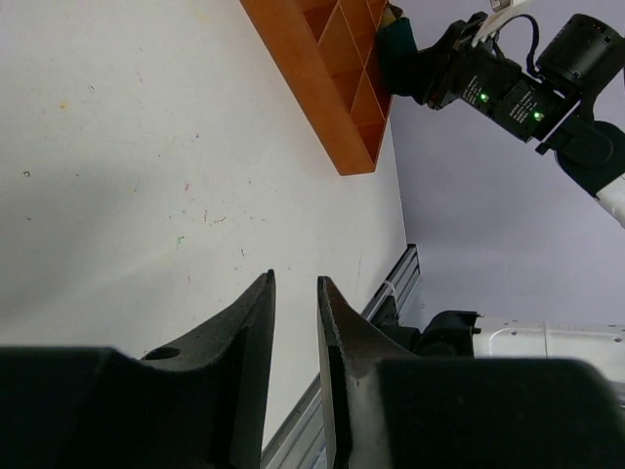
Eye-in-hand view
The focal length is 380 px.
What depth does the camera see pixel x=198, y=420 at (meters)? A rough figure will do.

Estimated at 0.04 meters.

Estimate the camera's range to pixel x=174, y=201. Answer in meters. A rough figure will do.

0.27 meters, roughly.

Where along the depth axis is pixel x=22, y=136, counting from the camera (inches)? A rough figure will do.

Close to 7 inches.

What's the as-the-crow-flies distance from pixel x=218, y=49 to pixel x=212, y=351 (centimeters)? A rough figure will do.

Around 30 centimeters.

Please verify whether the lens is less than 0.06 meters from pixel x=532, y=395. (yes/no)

Yes.

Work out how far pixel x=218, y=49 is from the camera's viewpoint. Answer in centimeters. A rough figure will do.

The depth is 31 centimeters.

